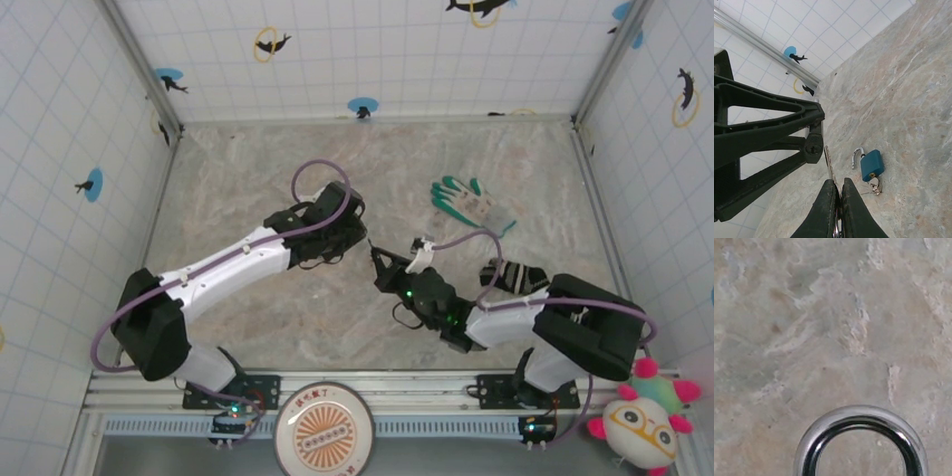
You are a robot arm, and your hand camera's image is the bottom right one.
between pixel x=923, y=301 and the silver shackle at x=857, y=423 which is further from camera pixel x=923, y=301
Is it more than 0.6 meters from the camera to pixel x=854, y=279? no
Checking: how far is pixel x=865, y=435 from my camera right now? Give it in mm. about 262 millimeters
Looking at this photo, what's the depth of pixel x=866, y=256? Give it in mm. about 263 millimeters
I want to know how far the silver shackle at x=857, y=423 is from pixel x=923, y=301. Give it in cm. about 20.5 centimeters
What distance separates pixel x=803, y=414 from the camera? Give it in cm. about 24.4 centimeters
